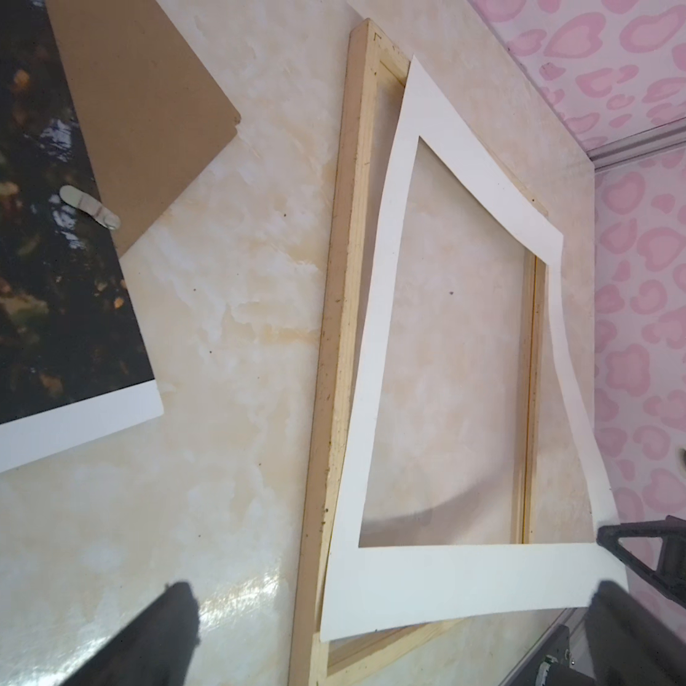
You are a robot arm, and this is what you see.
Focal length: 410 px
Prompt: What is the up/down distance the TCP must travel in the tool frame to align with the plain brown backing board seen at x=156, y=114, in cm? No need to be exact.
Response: up 10

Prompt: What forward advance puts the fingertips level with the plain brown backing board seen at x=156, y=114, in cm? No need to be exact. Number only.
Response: 18

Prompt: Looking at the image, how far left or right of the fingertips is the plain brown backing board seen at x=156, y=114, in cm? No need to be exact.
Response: left 11

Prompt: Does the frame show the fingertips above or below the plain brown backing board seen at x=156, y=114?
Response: below

